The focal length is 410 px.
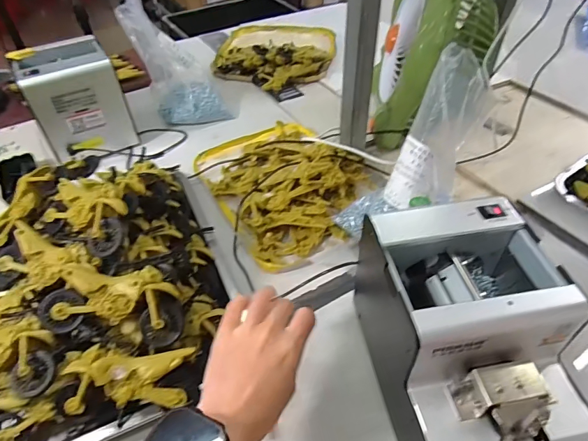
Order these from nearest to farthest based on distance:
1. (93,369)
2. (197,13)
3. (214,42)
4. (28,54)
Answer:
(93,369) → (28,54) → (214,42) → (197,13)

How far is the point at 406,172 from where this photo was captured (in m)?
0.425

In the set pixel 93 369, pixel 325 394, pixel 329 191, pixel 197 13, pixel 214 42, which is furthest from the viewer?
pixel 197 13

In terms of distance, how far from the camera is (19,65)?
605 mm

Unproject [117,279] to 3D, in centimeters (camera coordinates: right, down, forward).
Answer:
(-15.6, 5.2, 36.2)

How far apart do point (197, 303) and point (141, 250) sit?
0.075 m

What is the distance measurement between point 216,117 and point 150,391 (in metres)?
0.484

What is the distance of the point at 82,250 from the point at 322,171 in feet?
0.968

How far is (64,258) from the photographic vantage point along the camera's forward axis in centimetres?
37.7

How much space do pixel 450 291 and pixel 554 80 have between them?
3.021 feet

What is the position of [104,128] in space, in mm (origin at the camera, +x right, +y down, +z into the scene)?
(-296, -144, 637)

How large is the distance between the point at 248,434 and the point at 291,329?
7.9cm

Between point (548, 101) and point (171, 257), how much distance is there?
72.3cm

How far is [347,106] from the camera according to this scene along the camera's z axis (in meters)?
0.570

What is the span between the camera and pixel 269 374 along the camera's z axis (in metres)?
0.296

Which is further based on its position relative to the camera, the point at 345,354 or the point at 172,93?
the point at 172,93

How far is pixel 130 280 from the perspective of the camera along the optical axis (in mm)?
360

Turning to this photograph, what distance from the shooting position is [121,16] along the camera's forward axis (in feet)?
2.067

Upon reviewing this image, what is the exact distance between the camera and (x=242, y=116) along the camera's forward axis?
718mm

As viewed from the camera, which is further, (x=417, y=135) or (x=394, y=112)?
(x=394, y=112)

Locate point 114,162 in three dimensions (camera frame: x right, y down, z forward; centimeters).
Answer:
(-28.0, -9.1, 63.5)

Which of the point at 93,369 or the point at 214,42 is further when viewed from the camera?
the point at 214,42

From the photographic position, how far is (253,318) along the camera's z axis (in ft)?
1.072
